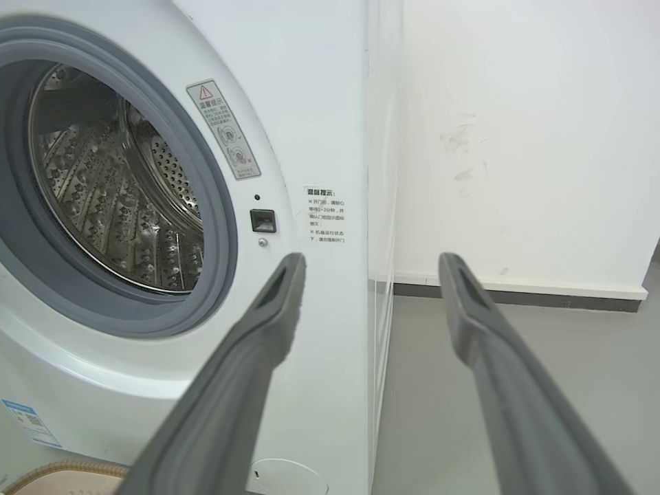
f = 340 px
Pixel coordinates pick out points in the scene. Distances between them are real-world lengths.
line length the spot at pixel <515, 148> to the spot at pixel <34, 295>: 0.93m
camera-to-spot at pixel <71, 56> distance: 0.29m
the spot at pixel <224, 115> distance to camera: 0.29m
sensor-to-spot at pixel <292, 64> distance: 0.24m
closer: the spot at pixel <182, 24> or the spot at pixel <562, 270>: the spot at pixel <182, 24>
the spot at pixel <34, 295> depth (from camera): 0.46m
